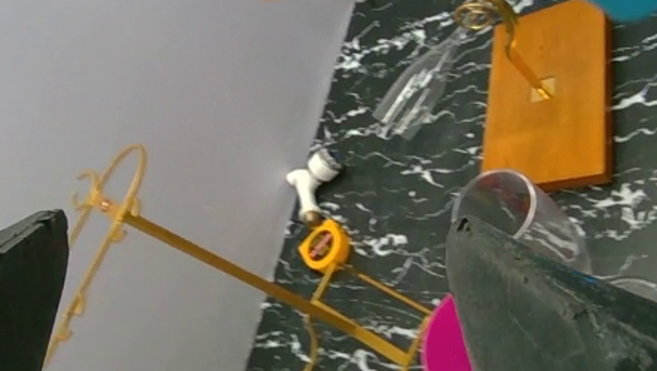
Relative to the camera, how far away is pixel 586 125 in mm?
608

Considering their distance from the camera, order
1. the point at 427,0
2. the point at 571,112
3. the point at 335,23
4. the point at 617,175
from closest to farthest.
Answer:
the point at 617,175, the point at 571,112, the point at 427,0, the point at 335,23

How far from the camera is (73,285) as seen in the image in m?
0.658

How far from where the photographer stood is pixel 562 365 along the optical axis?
0.098 meters

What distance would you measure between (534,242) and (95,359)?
1.589 feet

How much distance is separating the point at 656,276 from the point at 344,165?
0.402 metres

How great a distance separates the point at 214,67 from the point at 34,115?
0.246 meters

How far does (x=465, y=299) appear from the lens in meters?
0.143

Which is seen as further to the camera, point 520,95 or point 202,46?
point 202,46

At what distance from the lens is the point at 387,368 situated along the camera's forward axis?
2.161 ft

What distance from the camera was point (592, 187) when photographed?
1.970 ft

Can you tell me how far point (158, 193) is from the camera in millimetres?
739

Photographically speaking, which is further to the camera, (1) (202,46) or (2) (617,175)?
(1) (202,46)

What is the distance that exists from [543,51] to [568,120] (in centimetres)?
9.6

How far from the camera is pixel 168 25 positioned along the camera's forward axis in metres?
0.767

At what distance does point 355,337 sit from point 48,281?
52.6cm

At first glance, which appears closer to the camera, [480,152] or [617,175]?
[617,175]

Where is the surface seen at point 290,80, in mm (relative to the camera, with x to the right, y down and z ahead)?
(-55, -149, 903)

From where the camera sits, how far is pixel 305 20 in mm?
932

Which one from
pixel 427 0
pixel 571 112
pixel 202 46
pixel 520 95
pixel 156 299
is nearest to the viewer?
pixel 571 112

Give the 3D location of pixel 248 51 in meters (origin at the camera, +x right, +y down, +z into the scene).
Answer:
(-0.108, -0.182, 0.854)

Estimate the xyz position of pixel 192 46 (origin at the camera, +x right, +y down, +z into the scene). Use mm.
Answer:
(-171, -175, 789)
